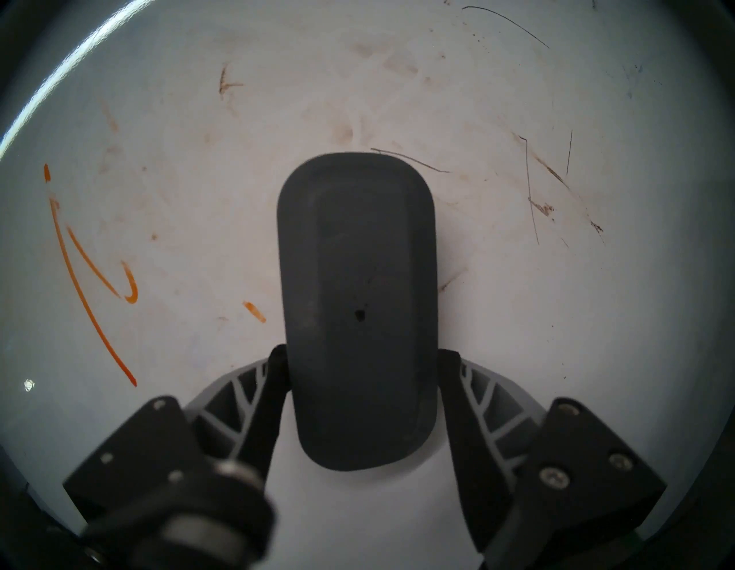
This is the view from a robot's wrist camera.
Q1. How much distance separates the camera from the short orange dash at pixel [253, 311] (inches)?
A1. 4.5 in.

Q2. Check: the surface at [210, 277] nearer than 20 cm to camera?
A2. Yes.

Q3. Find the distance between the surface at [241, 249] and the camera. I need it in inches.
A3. 4.4 in.

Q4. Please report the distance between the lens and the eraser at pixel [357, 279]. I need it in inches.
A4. 3.8 in.

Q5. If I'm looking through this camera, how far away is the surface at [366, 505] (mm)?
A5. 138 mm.

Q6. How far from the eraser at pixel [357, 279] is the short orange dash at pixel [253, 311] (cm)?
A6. 5.1 cm.

